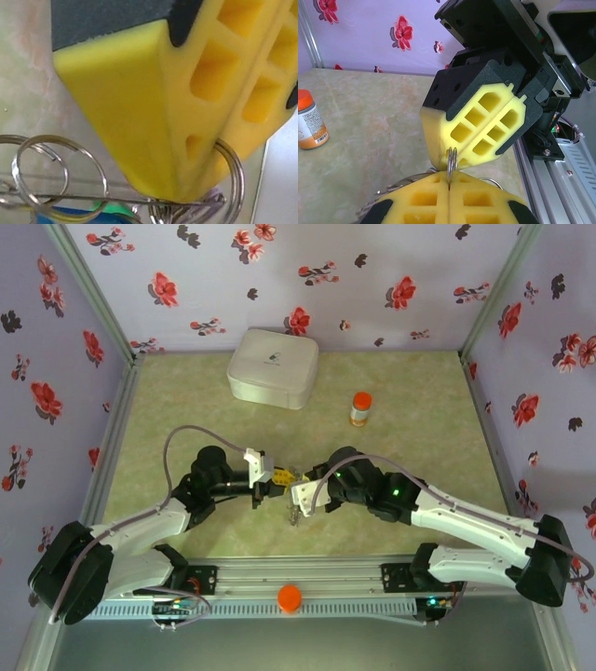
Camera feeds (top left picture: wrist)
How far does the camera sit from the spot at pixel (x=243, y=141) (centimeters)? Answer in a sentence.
I'd say 8.7 centimeters.
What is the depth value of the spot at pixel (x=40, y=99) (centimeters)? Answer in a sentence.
It's roughly 27.7 centimeters from the lens.
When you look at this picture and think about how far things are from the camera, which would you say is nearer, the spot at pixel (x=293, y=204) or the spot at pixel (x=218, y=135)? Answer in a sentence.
The spot at pixel (x=218, y=135) is nearer the lens.
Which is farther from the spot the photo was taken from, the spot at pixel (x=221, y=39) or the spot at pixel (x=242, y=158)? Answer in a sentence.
The spot at pixel (x=242, y=158) is more distant.
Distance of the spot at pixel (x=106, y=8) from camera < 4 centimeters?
Nope.
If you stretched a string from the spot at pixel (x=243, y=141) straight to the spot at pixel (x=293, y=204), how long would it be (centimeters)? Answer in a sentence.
I'd say 36.7 centimeters.
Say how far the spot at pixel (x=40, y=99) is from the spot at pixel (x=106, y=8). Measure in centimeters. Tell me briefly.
About 22.3 centimeters apart.
